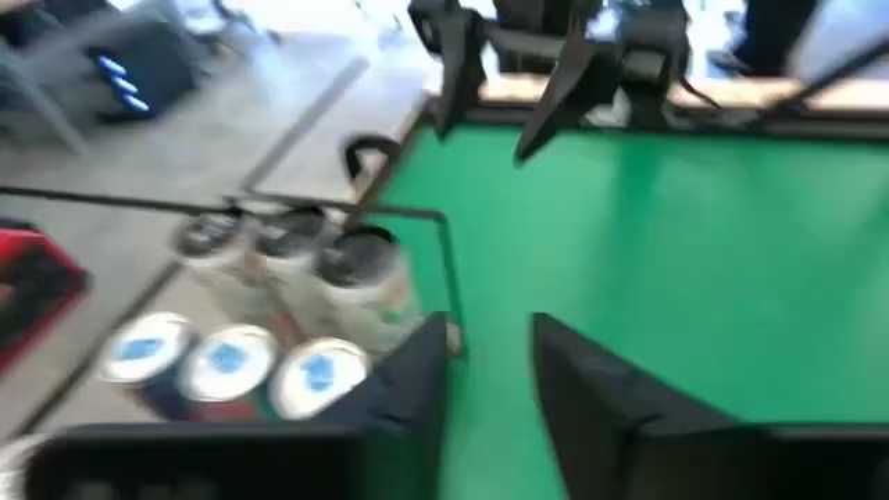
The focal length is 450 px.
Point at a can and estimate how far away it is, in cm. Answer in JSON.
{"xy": [143, 354], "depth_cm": 27.3}
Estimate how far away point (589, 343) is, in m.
0.087
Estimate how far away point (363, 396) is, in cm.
6.5
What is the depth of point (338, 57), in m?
3.118
